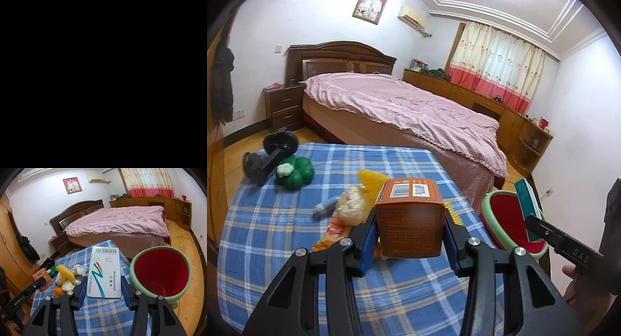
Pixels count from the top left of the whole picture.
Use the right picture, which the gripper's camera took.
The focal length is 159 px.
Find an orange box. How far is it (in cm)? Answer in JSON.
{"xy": [410, 227], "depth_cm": 9.4}
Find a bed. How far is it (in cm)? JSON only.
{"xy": [414, 114], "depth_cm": 102.8}
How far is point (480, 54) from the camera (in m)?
2.38
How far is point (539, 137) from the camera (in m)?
1.91
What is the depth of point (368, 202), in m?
0.23
